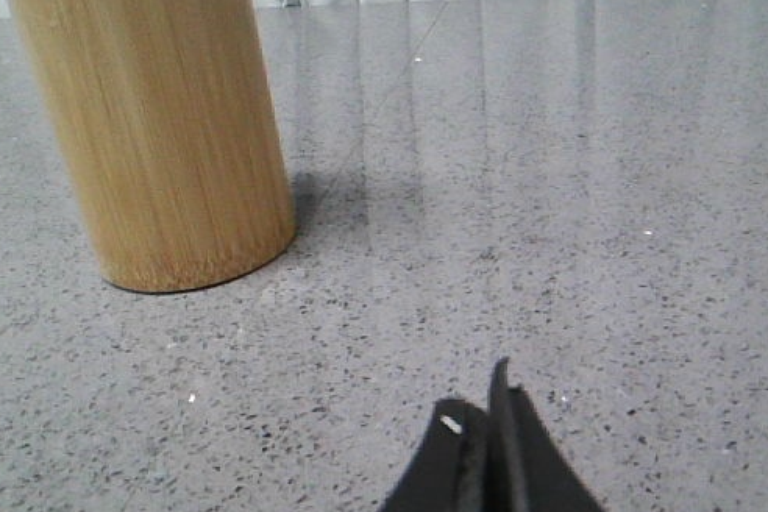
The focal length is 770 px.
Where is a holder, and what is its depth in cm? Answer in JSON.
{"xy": [144, 96], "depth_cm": 26.2}
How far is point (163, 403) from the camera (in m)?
0.240
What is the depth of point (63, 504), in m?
0.206
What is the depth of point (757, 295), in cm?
26.9
